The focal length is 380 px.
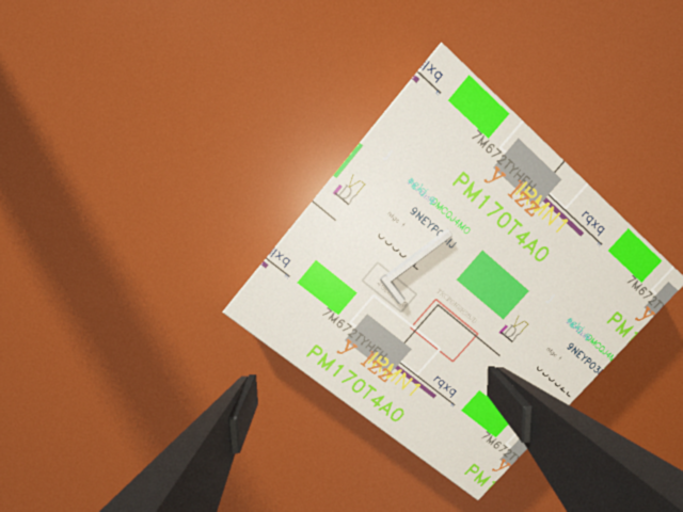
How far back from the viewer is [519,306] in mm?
244

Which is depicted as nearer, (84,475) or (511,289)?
(511,289)

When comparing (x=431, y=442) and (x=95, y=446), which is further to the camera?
(x=95, y=446)

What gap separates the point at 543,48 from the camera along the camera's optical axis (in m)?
0.25

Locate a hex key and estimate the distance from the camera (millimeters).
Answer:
(411,262), 230 millimeters

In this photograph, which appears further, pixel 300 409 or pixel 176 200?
pixel 300 409

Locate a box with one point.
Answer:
[471, 297]

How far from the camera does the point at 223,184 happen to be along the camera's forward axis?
25.2cm

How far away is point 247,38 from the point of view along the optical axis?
238 millimetres

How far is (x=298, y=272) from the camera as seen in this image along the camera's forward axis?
0.763 feet

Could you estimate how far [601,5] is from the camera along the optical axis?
0.25 meters

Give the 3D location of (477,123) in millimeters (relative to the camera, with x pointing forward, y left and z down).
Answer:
(224, -79, -77)

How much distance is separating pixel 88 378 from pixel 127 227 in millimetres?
111

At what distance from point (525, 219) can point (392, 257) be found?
3.34 inches

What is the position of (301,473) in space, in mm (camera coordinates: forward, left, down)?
(291, 30, 164)

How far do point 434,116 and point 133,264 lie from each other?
21.4 centimetres

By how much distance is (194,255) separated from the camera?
0.26 metres

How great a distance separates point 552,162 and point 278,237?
177 millimetres

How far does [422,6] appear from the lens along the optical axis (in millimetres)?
240
